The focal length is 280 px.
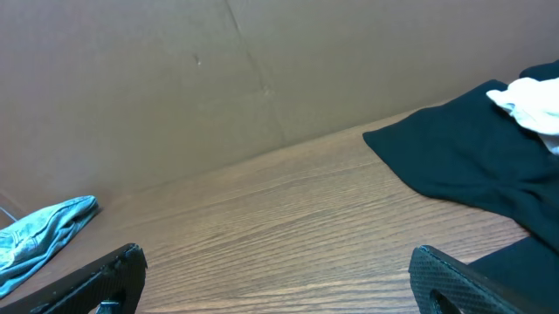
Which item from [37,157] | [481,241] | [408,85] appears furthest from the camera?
[37,157]

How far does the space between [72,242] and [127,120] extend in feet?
0.977

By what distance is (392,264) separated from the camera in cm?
29.0

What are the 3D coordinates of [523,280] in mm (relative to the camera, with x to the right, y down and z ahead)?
(204, 103, 232)

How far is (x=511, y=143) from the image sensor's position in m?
0.359

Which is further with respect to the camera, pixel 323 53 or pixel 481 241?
pixel 323 53

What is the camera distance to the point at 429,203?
13.54 inches

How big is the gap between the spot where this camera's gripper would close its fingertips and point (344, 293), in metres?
0.224

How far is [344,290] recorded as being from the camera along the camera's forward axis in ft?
0.937

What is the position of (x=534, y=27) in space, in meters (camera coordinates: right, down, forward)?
(0.458, -0.229, 0.501)

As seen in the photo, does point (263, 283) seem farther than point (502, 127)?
No

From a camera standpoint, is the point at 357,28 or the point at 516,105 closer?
the point at 516,105

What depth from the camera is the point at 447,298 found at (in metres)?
0.076

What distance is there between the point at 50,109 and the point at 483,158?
842 mm

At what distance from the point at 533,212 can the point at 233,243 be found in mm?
352

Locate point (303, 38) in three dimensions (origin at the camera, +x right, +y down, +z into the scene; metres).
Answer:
(0.051, -0.223, 0.538)

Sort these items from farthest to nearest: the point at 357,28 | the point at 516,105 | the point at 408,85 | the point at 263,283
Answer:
1. the point at 408,85
2. the point at 357,28
3. the point at 516,105
4. the point at 263,283

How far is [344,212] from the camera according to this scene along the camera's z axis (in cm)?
38.8

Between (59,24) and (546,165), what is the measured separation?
80.4 cm

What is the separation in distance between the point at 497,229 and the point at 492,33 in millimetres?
413

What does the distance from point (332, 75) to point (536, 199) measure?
38.3 centimetres

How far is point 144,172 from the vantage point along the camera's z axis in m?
0.721

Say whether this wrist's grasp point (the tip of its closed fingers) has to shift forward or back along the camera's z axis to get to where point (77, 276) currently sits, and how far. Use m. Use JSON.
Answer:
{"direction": "back", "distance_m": 0.027}

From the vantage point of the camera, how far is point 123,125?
65.3 cm

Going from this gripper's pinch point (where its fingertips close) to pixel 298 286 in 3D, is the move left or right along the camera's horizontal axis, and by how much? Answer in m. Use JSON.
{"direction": "right", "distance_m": 0.024}

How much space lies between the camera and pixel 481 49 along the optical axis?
1.724 ft

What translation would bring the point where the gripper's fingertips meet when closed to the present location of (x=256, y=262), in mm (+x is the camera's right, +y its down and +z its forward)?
(-26, 103, 270)
